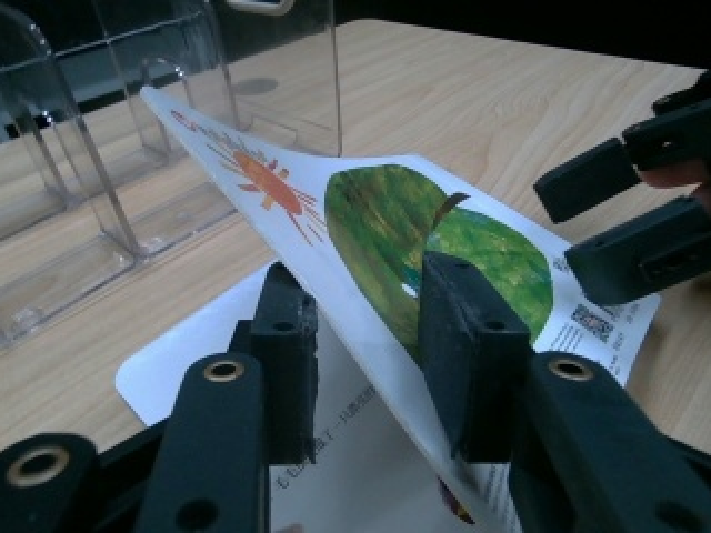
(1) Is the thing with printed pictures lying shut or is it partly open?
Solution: Partly open
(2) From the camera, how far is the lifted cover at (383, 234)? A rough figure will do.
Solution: I'd estimate 162 mm.
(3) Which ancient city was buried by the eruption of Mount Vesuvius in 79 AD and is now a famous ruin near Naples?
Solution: The city was Pompeii.
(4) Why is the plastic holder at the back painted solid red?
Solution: It isn't red; it's clear.
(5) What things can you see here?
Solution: I can see an illustrated children's book, a clear plastic holder, a wooden table and black gripper parts.
